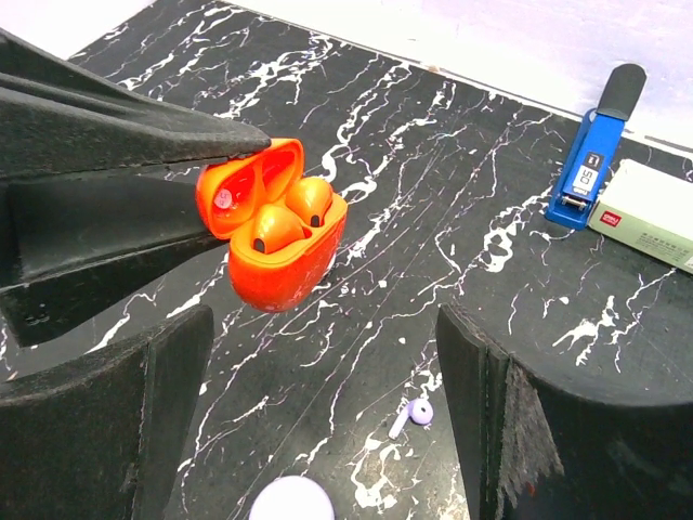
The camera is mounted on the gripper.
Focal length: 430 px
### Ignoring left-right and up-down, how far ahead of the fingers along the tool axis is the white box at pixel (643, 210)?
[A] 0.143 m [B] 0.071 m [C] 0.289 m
[A]

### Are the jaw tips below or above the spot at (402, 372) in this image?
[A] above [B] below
[A]

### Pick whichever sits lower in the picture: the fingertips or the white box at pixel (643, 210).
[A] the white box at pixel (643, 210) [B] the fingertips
[B]

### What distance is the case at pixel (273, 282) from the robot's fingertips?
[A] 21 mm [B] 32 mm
[B]

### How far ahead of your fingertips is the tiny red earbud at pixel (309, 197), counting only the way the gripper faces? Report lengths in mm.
19 mm.

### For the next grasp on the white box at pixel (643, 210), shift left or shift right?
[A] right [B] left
[A]

